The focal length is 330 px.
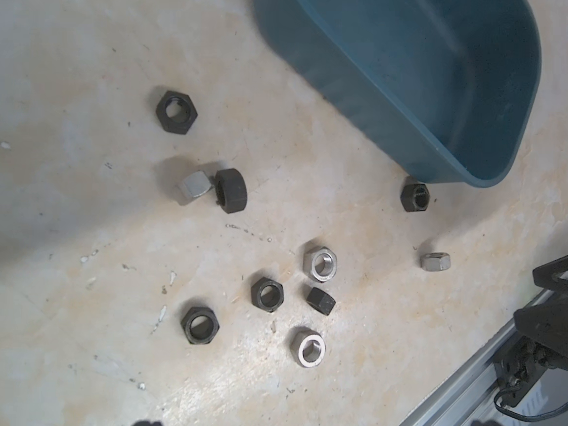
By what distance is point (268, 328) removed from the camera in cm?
23.5

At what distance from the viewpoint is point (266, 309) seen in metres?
0.225

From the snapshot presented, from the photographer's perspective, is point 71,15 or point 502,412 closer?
point 71,15

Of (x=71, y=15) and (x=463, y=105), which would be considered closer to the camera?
(x=71, y=15)

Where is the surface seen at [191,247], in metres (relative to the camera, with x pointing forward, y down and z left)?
(0.216, 0.022, 0.059)

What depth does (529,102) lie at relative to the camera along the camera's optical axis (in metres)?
0.268

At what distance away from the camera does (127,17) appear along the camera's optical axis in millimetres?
207

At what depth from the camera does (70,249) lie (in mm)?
188

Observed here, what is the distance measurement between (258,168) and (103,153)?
0.094 meters

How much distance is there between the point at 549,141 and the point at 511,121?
8.10 inches

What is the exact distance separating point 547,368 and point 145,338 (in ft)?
1.484

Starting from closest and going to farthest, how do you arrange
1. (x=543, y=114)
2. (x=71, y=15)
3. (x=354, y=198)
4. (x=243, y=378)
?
(x=71, y=15) → (x=243, y=378) → (x=354, y=198) → (x=543, y=114)

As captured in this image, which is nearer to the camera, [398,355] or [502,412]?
[398,355]

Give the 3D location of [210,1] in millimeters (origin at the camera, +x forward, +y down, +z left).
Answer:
(228, -127, 47)

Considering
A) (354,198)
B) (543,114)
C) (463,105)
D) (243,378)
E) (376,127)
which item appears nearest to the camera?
(243,378)

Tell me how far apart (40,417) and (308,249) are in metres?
0.184

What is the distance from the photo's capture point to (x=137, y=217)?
0.203 meters

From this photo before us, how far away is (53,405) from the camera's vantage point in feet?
0.592

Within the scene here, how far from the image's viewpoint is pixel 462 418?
321mm

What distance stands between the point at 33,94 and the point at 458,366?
1.315 feet

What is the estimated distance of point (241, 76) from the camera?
0.235 meters

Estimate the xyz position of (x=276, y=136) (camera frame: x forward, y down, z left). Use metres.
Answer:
(0.245, -0.051, 0.004)

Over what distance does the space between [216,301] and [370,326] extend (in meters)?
0.138
